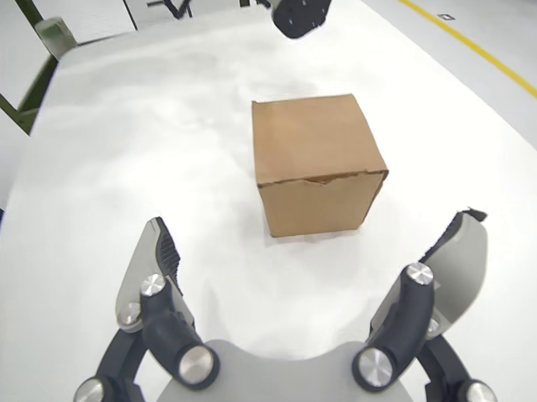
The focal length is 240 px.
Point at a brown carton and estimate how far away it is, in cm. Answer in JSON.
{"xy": [320, 167], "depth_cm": 15.0}
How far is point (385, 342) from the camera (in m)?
0.061
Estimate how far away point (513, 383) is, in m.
0.151
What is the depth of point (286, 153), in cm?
15.6
